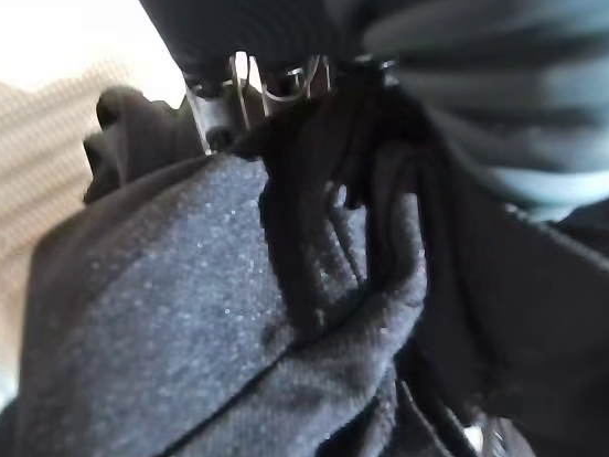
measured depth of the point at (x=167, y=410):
2.1 inches
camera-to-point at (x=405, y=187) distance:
2.8 inches
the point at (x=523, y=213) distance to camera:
2.6 inches
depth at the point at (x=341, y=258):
2.6 inches
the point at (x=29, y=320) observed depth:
2.3 inches
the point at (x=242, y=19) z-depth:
2.6 inches
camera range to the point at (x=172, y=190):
2.6 inches
